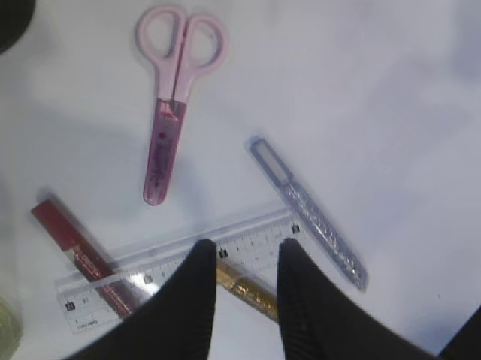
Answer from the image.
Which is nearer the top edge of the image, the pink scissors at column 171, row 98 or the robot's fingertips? The pink scissors at column 171, row 98
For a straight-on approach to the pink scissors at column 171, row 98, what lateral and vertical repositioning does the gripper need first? 1.8 inches left, 1.2 inches up
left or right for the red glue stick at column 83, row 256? Left
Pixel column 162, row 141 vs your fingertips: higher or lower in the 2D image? Higher
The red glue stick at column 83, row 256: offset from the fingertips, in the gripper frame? 4.0 inches left, 2.5 inches down, 3.8 inches forward
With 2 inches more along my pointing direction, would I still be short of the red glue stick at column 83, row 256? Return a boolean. True
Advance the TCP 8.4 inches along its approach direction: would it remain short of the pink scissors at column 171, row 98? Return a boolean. False
